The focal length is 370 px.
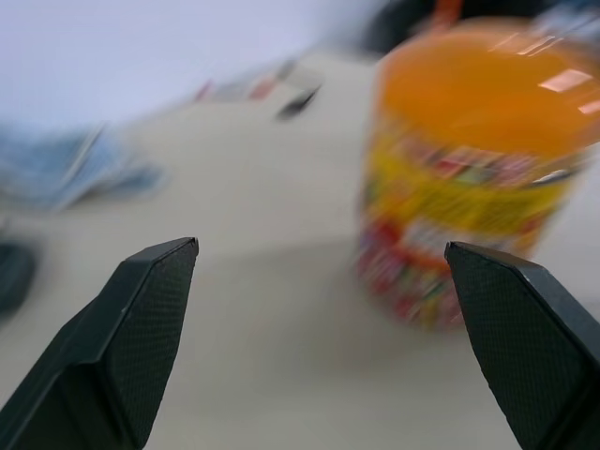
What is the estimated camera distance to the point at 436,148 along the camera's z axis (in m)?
0.203

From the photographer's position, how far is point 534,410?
0.217 feet

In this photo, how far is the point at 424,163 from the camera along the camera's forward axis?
213 millimetres

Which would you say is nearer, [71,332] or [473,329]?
[71,332]

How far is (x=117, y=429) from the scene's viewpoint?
0.064m

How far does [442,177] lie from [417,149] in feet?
0.069

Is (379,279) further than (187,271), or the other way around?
(379,279)

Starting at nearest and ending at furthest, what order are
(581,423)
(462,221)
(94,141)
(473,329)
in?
(581,423) < (473,329) < (462,221) < (94,141)

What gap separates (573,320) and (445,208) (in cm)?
16.7

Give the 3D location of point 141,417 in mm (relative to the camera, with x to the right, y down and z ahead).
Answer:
(-28, 35, 67)

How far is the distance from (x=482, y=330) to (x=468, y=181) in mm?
139

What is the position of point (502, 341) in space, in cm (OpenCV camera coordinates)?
(4.2, 2.4, 7.5)

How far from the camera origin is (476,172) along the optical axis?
19.8 cm

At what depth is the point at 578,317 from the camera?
0.206ft

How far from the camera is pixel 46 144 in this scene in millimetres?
484

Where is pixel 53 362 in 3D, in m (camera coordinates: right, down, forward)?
(-0.037, 0.021, 0.056)

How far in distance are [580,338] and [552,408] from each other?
1.4 centimetres

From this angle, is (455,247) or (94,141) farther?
(94,141)

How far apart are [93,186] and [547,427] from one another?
1.573ft

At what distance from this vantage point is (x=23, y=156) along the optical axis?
0.458 meters

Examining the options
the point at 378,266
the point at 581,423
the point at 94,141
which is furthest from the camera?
the point at 94,141

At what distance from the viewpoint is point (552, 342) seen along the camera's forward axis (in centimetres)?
6.3

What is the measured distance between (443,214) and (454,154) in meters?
0.042
